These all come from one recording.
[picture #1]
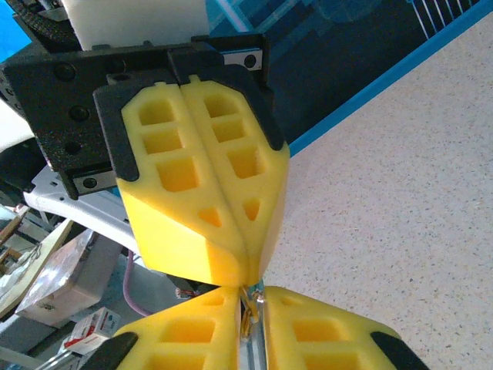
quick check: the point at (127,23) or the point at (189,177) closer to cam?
The point at (189,177).

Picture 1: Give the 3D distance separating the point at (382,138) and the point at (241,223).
50.6 centimetres.

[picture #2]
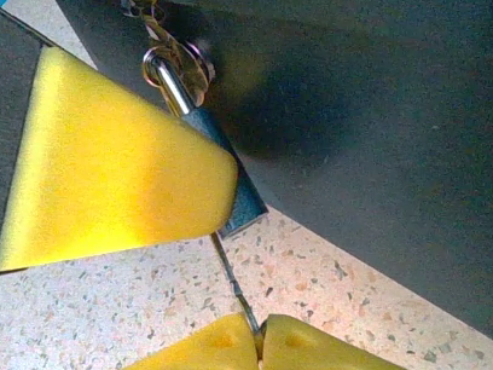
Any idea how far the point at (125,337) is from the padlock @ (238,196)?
12.2 centimetres.

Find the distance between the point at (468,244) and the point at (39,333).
20.6 centimetres.

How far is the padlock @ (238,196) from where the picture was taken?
9.3 centimetres.

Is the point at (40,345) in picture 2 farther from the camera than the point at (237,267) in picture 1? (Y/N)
Y.

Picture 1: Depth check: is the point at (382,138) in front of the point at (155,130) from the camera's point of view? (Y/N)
N.

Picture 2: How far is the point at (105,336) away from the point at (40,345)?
4.2 centimetres.

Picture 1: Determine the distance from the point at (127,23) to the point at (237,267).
10.2 centimetres.

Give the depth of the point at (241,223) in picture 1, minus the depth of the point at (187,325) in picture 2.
-9.9 centimetres.

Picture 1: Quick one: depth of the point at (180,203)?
7.5 centimetres.

